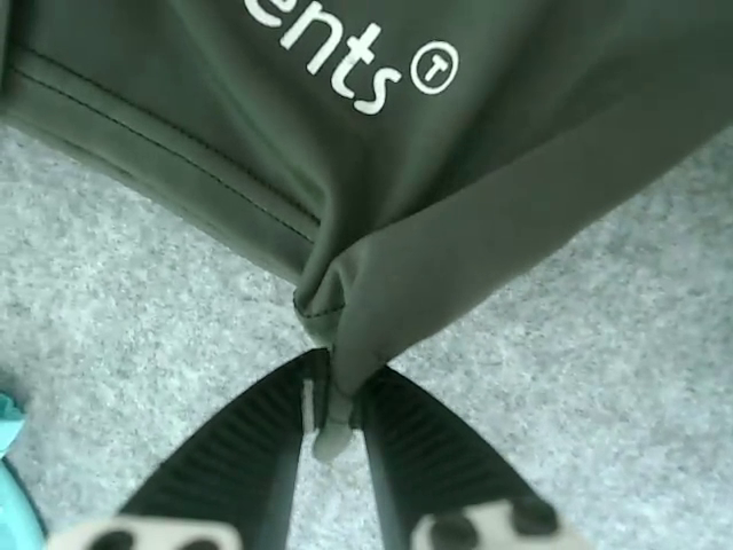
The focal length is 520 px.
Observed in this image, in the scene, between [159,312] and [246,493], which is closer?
[246,493]

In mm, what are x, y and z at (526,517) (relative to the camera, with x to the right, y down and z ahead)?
(25, 36, 78)

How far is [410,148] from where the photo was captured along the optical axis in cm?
12.4

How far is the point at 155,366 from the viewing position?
0.15 m

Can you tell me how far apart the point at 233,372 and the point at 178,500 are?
0.07 meters

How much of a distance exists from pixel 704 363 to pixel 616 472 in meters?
0.05

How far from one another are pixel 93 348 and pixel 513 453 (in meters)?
0.14

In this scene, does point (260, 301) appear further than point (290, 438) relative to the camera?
Yes

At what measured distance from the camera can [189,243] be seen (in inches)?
5.37

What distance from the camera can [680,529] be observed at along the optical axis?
194mm

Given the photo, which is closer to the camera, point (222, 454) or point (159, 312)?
point (222, 454)

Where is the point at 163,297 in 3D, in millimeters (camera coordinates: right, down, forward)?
(-53, 7, 143)

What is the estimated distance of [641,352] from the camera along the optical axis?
162 millimetres

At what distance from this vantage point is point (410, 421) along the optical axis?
10.6cm

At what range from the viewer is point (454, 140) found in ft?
0.41

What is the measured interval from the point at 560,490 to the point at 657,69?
0.14m

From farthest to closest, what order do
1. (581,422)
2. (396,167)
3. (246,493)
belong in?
(581,422)
(396,167)
(246,493)

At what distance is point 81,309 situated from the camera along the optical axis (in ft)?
0.47

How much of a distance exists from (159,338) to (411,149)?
8.8 centimetres

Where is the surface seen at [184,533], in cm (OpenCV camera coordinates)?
(-2.4, 3.7, 7.3)

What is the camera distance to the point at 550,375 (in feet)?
0.54

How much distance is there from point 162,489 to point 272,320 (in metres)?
0.07

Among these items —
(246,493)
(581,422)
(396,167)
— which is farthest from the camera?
(581,422)
